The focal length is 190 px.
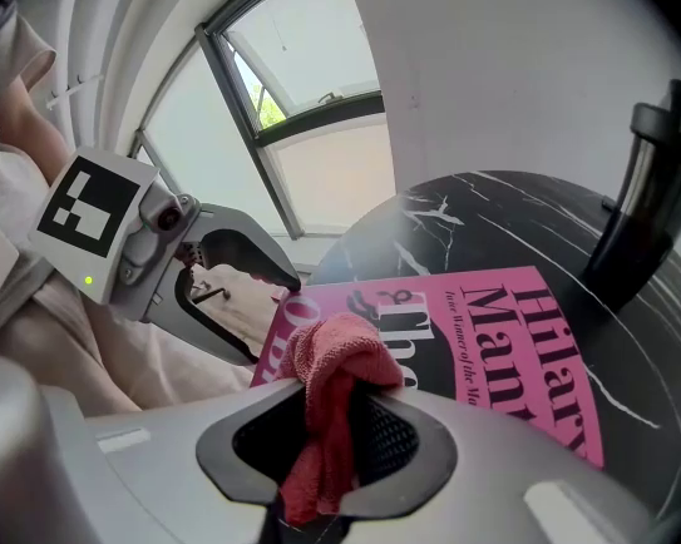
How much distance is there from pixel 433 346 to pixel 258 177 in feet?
5.747

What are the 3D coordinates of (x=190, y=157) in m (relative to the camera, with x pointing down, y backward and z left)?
(-1.295, -1.570, 1.606)

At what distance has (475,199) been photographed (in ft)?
0.908

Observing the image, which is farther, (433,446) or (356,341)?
(356,341)

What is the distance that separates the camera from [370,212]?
12.65 inches

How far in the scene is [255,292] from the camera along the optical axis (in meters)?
1.483

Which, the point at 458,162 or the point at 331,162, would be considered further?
the point at 331,162

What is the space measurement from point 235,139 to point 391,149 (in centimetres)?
136.7

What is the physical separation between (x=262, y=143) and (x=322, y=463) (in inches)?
59.33

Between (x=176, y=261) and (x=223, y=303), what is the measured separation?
65.58 inches

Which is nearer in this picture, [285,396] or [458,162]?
[285,396]

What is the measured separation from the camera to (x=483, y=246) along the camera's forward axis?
7.91 inches

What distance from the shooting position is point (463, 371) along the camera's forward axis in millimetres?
95

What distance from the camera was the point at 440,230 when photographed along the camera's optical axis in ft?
0.791

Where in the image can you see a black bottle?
(659, 183)

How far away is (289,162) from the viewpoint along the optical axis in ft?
4.032

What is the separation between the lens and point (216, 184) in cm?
174.0

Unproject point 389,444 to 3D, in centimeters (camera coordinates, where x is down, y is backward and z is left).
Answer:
(6.9, -5.9, -2.1)
